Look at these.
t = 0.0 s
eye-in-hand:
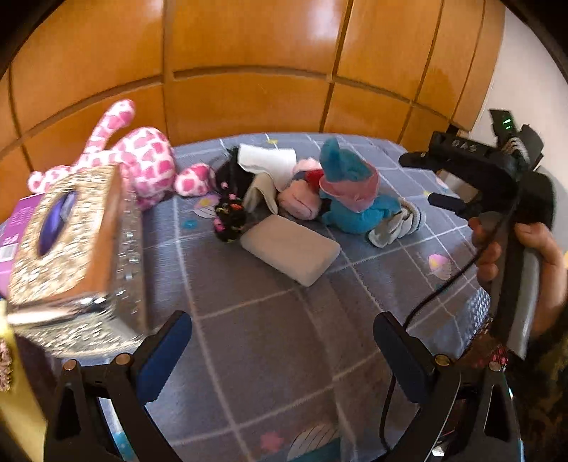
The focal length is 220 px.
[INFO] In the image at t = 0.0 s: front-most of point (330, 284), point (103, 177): point (103, 177)
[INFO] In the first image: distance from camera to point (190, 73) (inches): 11.5
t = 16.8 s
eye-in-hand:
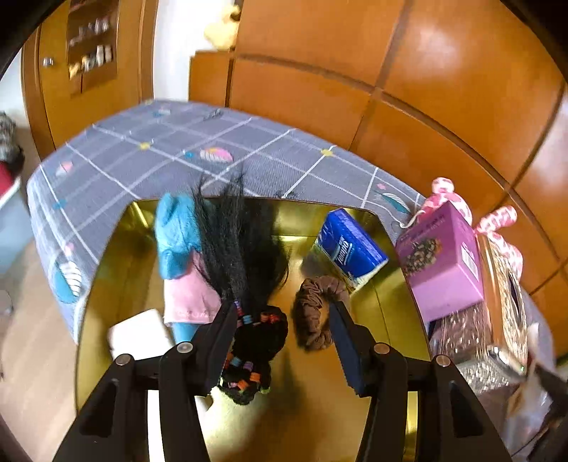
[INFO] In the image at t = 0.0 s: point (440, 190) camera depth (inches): 17.7
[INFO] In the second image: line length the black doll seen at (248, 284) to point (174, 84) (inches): 68.1
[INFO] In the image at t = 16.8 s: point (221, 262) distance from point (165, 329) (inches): 3.0
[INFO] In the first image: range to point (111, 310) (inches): 3.8
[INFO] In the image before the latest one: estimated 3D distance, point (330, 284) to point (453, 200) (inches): 7.8
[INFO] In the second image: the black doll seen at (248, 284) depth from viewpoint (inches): 6.1
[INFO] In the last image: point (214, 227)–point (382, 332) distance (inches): 7.6
